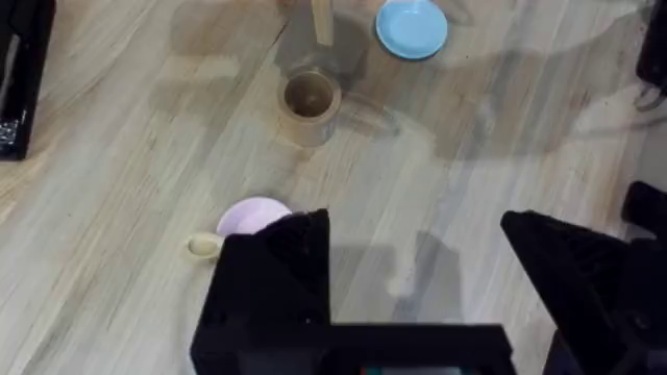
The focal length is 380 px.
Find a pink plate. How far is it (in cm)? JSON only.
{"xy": [255, 211], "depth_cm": 36.2}
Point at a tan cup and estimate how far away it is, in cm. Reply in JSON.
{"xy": [309, 90], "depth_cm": 36.3}
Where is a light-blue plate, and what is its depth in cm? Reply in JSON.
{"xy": [411, 21], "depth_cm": 42.3}
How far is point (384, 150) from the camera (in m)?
0.393
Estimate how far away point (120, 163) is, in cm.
37.3
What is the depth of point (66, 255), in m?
0.350
